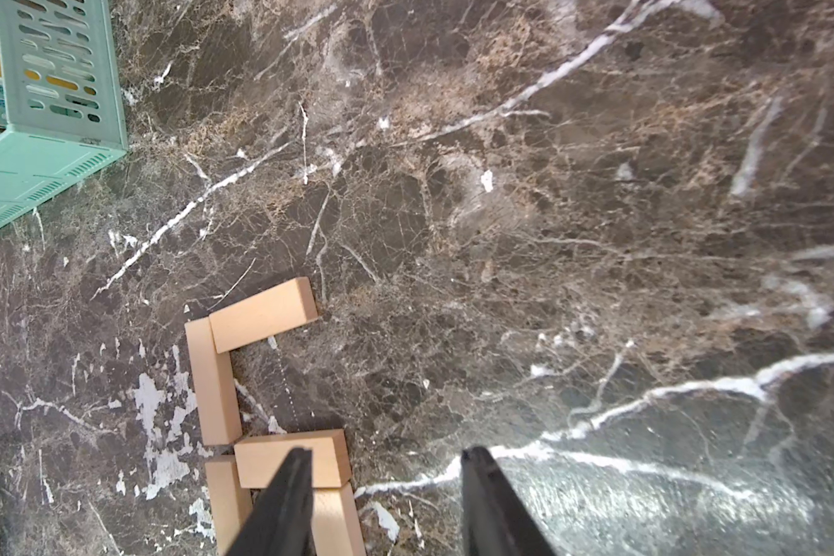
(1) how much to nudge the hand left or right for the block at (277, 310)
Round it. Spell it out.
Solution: Left eight centimetres.
